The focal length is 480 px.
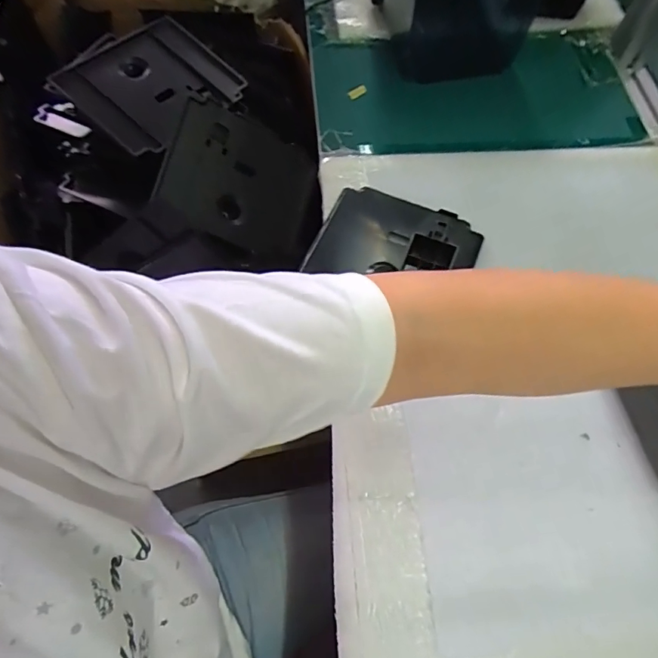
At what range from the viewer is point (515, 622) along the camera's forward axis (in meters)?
0.344

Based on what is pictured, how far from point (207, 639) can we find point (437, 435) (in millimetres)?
227

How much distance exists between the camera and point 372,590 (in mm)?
354

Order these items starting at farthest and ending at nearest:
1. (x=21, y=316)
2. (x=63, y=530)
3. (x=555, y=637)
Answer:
1. (x=555, y=637)
2. (x=63, y=530)
3. (x=21, y=316)

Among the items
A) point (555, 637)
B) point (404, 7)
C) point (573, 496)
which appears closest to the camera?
point (555, 637)

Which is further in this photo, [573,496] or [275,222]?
[275,222]

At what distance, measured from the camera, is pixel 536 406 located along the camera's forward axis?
0.409 meters

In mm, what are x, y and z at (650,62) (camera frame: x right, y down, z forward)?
(436, -362, 649)

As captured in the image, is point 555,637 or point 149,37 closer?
point 555,637

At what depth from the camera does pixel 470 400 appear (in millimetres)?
404

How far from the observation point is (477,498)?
38.4cm

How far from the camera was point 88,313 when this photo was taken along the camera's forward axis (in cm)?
19.0

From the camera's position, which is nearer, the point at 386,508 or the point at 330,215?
the point at 386,508

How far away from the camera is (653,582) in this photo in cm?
35.9

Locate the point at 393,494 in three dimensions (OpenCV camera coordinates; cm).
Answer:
(5.2, 13.2, 38.3)

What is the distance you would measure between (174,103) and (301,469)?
1.486ft

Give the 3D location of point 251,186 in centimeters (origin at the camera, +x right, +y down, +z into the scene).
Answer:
(-8.4, -15.4, 52.2)

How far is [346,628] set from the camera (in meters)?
0.347

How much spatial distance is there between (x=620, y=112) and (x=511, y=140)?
0.466 feet

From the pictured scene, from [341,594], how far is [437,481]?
4.44 inches

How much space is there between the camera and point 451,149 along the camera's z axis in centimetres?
54.7

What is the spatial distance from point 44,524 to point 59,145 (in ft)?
1.709

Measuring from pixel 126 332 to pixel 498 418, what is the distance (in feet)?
1.038
